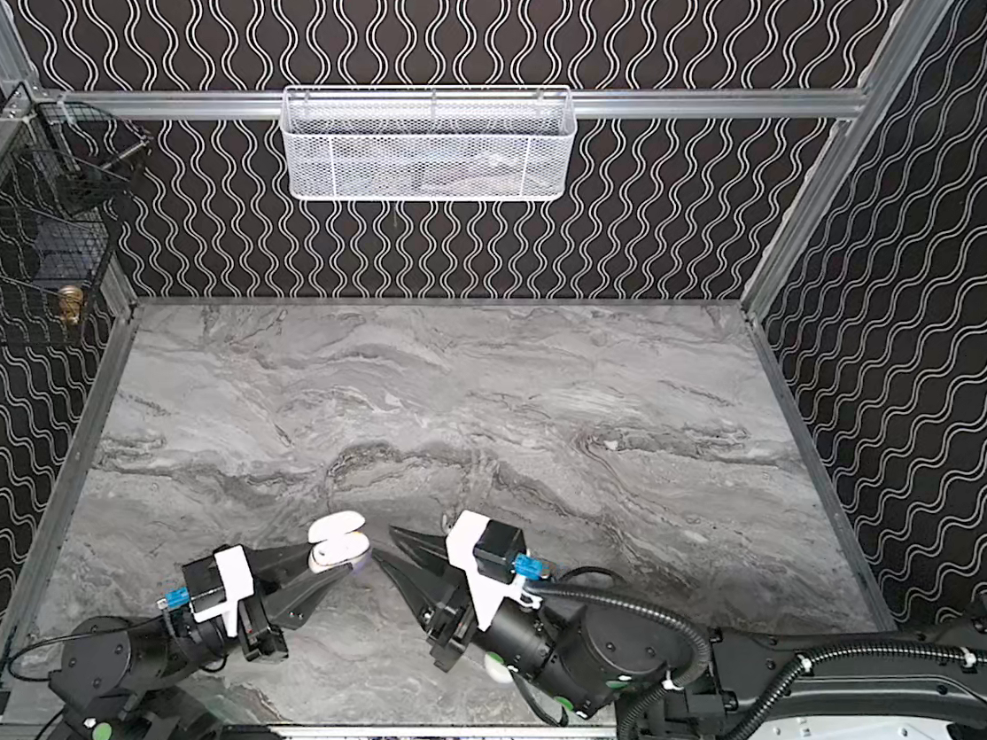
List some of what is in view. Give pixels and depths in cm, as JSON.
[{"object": "black wire basket", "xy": [45, 206], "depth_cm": 101.8}, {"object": "small brass object", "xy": [69, 298], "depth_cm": 82.5}]
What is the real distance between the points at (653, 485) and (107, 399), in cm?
89.2
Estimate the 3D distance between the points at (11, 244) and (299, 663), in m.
0.699
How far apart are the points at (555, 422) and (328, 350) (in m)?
0.405
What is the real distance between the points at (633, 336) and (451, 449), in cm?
41.0
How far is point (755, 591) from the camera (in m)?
0.893
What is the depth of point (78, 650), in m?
0.499
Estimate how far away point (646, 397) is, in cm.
109.7
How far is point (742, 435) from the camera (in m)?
1.048
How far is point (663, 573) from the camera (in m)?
0.910
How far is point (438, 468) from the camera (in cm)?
101.4
